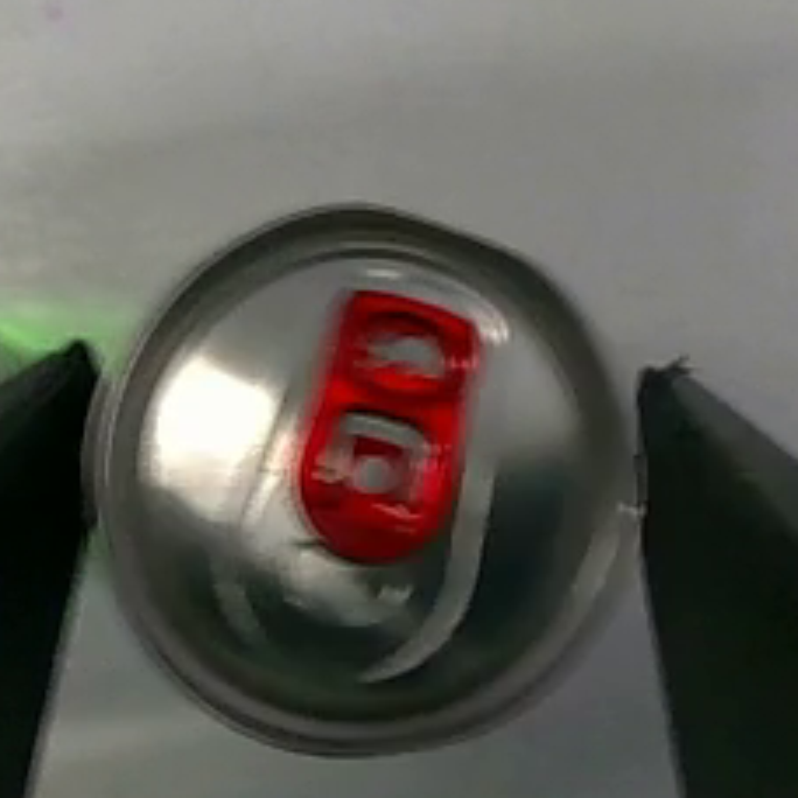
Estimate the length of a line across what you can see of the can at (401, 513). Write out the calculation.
Actual size ≈ 5.1 cm
Opposite edges: (162, 311), (571, 657)
Size in the image = √((571 − 162)² + (657 − 311)²) = 536 px
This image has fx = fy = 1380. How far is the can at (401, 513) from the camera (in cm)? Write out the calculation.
Depth = focal length × actual size / size in the image = 1380 × 5.1 / 536 = 13.1 cm
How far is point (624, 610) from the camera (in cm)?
26.1
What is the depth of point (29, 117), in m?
0.260
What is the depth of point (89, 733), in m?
0.246
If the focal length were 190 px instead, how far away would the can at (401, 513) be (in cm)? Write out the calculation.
Depth = focal length × actual size / size in the image = 190 × 5.1 / 536 = 1.8 cm
